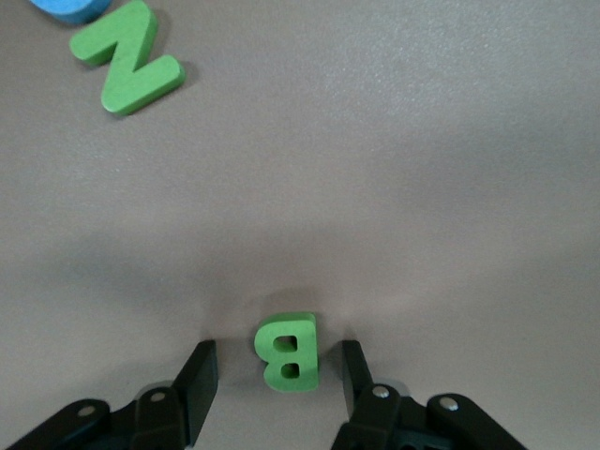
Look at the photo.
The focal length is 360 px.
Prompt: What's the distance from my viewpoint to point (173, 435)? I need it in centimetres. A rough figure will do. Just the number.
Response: 9

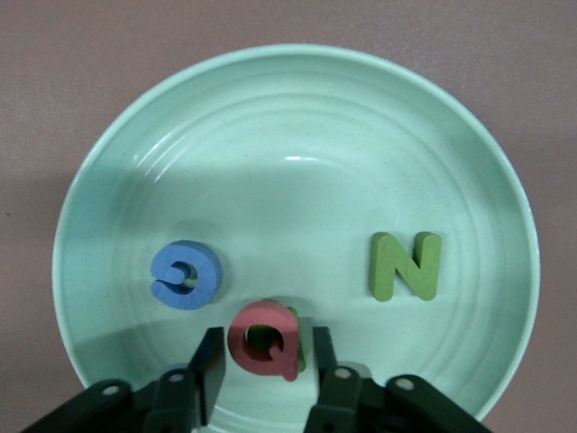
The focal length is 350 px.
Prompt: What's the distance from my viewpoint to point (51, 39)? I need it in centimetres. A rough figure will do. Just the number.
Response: 15

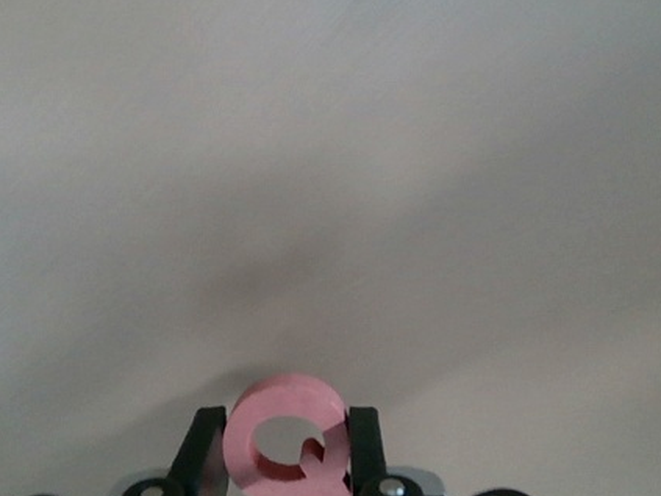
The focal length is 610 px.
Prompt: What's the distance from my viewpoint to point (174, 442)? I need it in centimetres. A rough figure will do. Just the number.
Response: 19

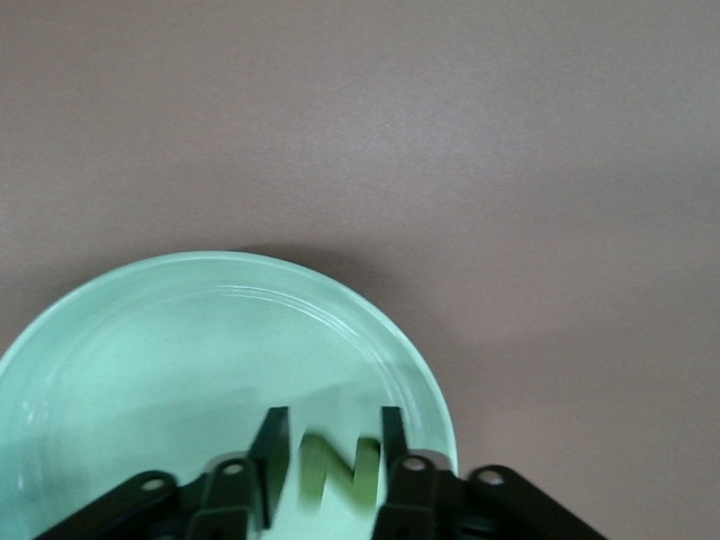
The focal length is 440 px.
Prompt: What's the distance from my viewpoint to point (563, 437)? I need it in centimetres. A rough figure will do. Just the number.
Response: 22

